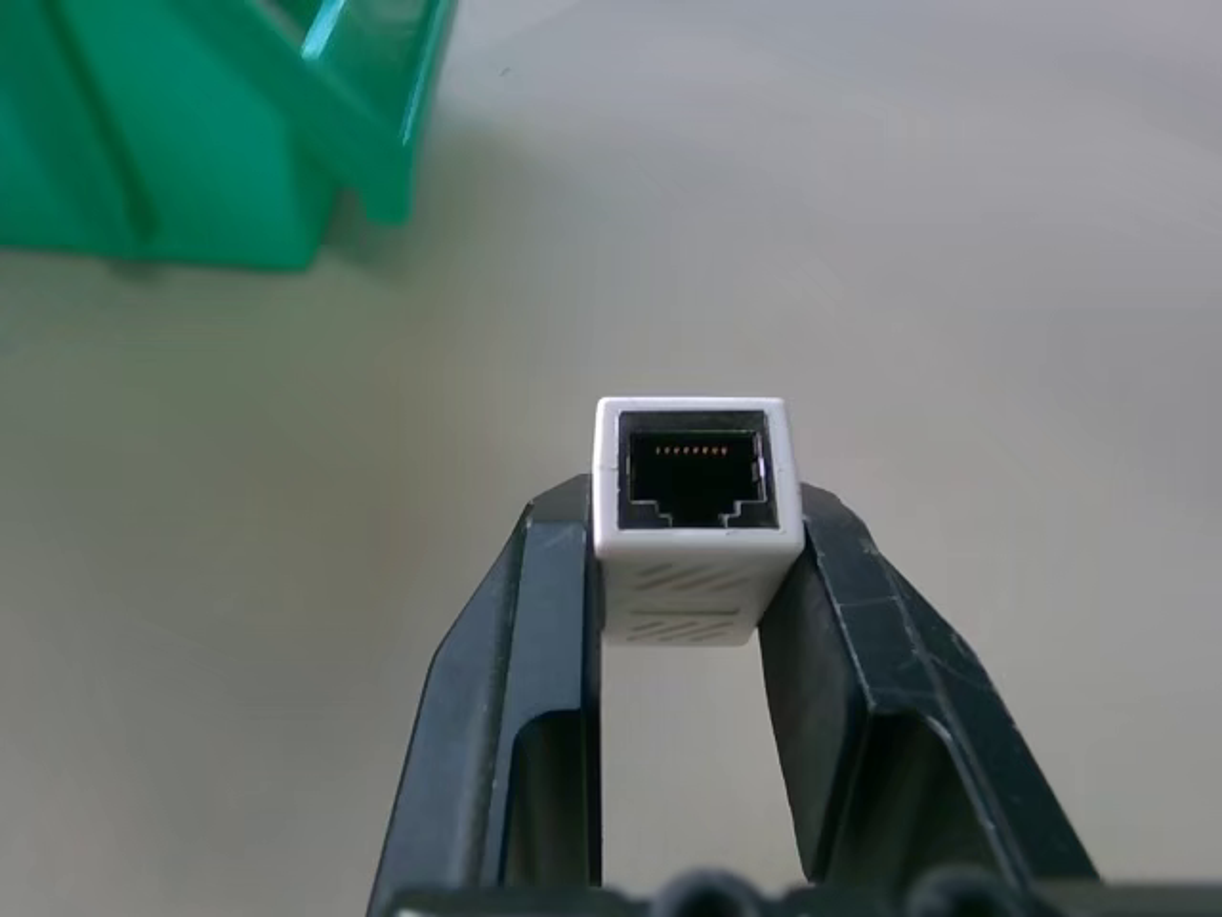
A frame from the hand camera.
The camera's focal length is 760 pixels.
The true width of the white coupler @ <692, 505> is 2.1 centimetres.
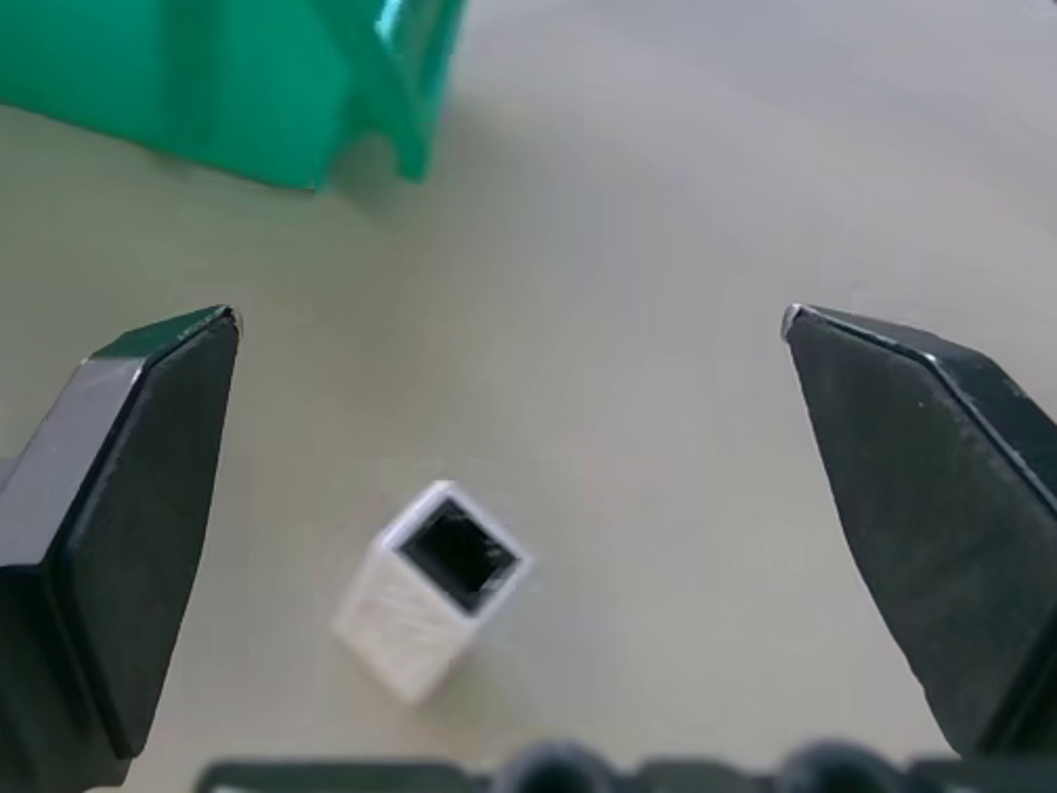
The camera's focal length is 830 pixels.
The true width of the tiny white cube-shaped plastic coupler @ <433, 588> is 2.0 centimetres.
